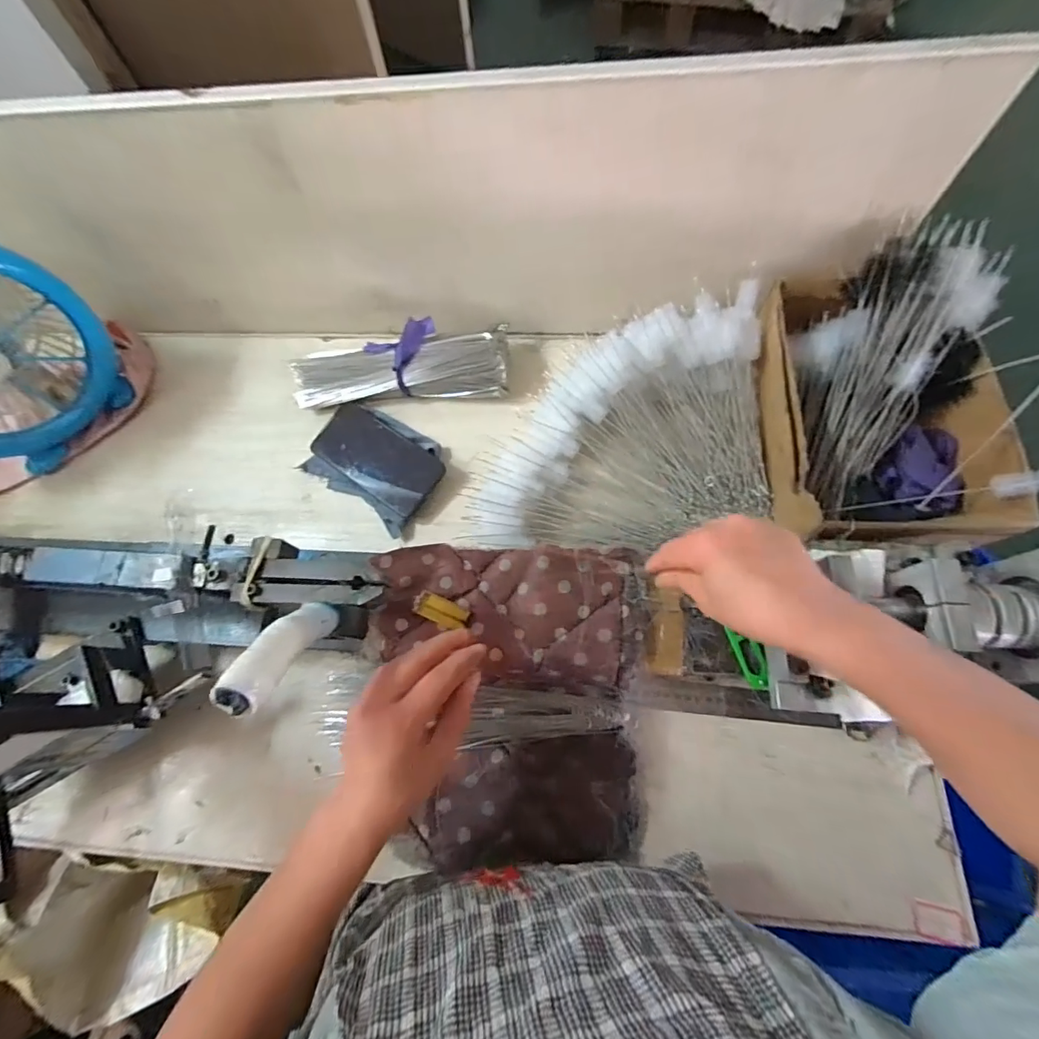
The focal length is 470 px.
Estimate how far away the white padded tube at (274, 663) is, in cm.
28.7
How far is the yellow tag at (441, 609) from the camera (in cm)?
44.3
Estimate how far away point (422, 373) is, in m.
0.537
